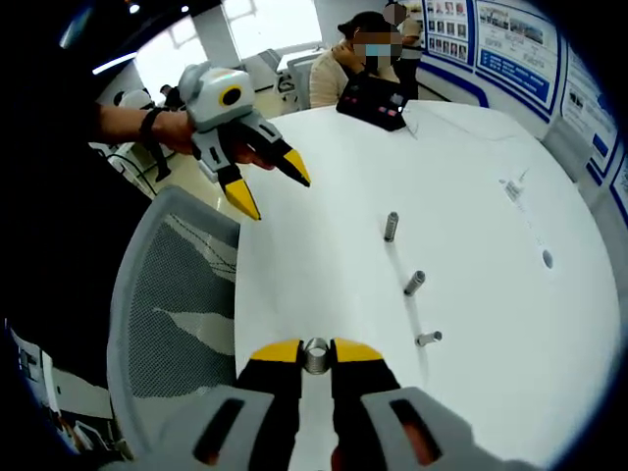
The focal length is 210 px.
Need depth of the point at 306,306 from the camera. 26.8 centimeters
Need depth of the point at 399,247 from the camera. 29.1 centimeters
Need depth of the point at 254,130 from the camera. 21.1 centimeters
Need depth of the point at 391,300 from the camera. 25.2 centimeters
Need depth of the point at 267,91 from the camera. 326.8 centimeters
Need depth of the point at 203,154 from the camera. 18.3 centimeters
